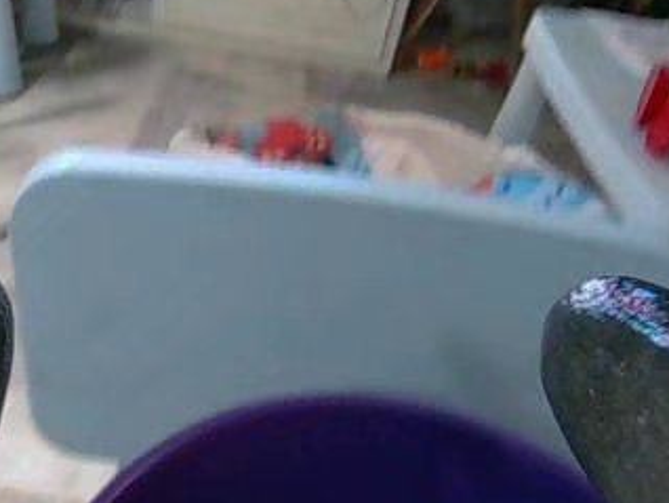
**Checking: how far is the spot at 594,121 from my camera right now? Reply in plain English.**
Close to 0.996 m.

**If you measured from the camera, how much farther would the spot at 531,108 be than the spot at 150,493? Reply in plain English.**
Something like 0.889 m.

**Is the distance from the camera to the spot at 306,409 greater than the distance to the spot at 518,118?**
no

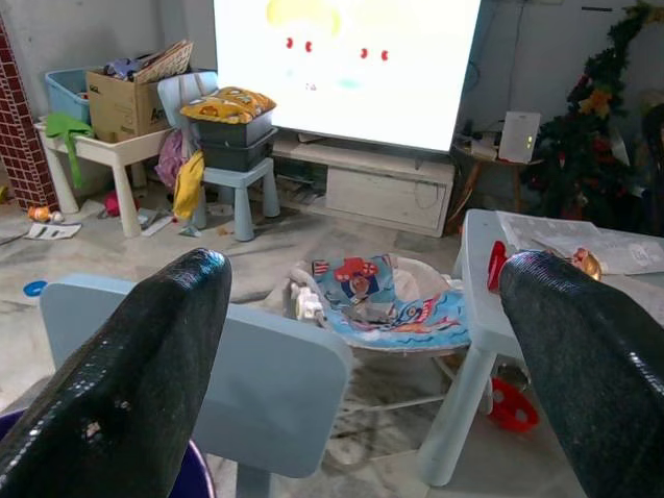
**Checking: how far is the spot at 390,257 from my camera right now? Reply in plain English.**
Close to 1.376 m.

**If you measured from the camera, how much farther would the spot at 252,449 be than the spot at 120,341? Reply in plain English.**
Something like 0.402 m.

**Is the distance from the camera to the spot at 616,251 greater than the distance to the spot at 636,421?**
yes

